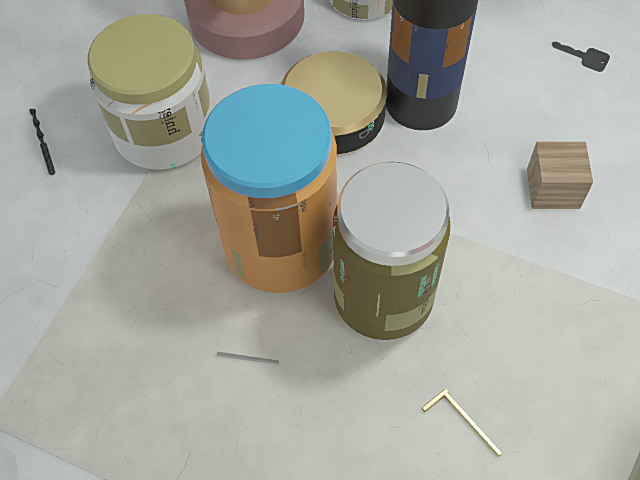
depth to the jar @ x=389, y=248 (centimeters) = 46
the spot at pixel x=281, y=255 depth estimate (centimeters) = 53
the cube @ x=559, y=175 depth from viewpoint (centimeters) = 59
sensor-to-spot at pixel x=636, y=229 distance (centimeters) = 61
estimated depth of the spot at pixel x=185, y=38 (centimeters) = 59
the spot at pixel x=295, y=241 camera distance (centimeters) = 52
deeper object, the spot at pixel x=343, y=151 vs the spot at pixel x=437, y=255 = spot at pixel x=343, y=151
